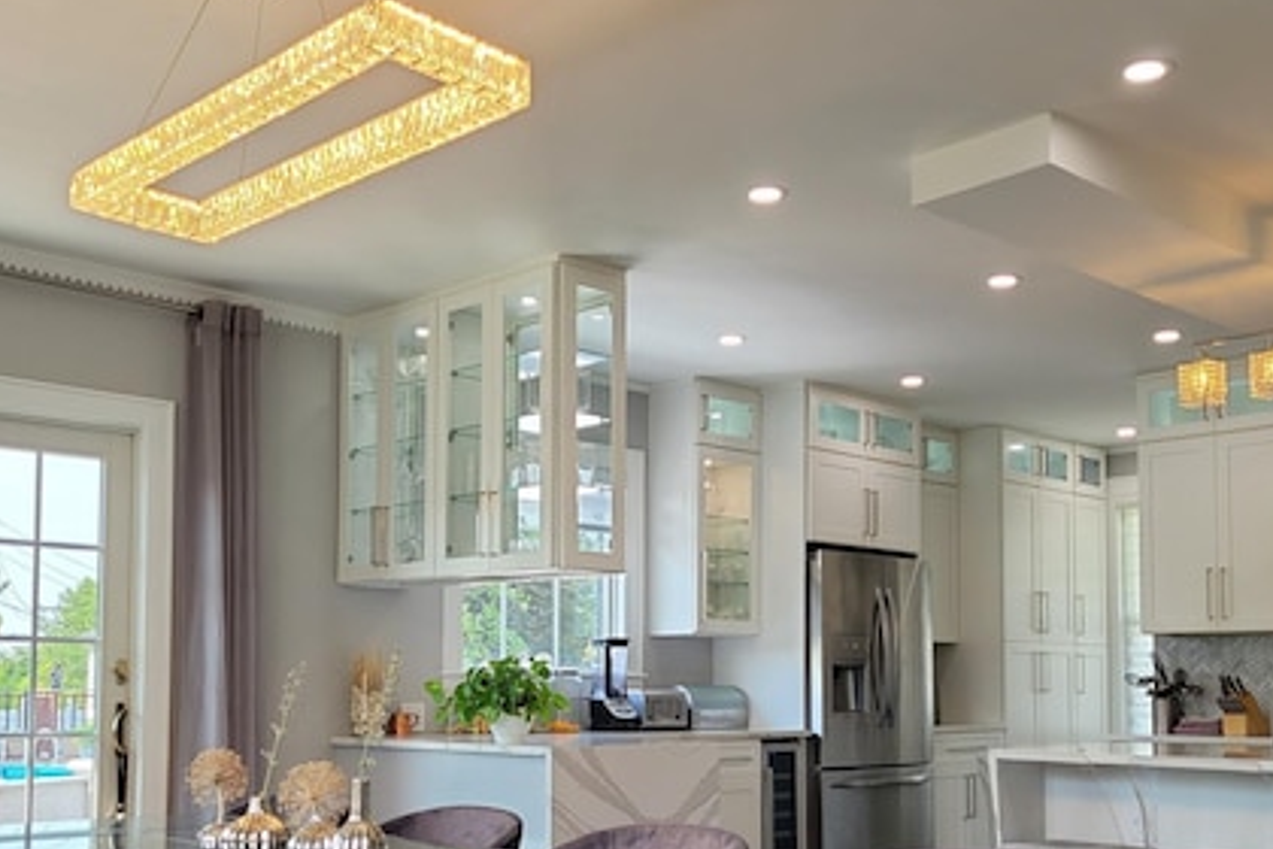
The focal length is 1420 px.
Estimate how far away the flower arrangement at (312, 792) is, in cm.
269.7
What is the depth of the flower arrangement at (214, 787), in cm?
286.5
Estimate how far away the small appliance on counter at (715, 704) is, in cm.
695.3
